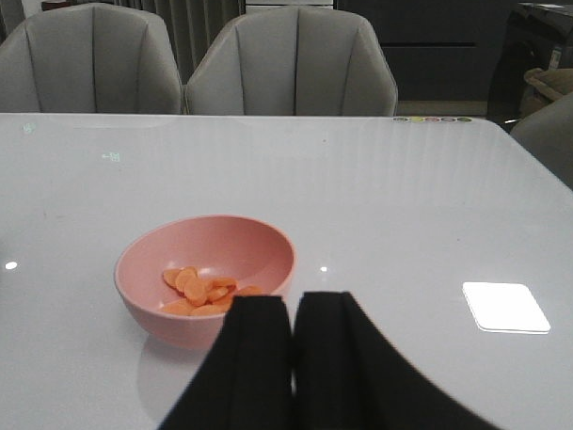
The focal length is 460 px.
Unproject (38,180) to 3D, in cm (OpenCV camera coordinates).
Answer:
(-32.6, -4.6, 61.0)

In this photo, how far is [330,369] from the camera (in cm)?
9.4

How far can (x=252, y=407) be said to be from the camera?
0.080m

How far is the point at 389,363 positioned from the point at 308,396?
1.6 centimetres

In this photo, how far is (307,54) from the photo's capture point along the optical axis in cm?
102.9

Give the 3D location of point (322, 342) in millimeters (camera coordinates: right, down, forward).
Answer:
(8, 28, 102)

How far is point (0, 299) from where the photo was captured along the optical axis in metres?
0.395

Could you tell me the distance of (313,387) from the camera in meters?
0.090

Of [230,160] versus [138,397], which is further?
[230,160]

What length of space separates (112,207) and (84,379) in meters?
0.257

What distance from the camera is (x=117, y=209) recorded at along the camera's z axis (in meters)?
0.533

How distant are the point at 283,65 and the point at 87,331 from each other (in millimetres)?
820

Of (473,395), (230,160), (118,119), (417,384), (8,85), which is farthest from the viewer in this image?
(8,85)

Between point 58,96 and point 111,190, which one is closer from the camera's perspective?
point 111,190

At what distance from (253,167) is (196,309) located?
30.5 centimetres

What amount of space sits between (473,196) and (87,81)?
92.8cm

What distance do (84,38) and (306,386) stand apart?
117.7 cm

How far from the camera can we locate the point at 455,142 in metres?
0.694

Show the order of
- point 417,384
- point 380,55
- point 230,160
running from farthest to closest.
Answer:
point 380,55, point 230,160, point 417,384

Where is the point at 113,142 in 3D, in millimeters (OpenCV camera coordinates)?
(-274, -115, 730)

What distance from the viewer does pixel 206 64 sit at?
1.004 m

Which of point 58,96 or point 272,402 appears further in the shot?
point 58,96

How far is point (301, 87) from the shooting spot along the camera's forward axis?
1.049 m
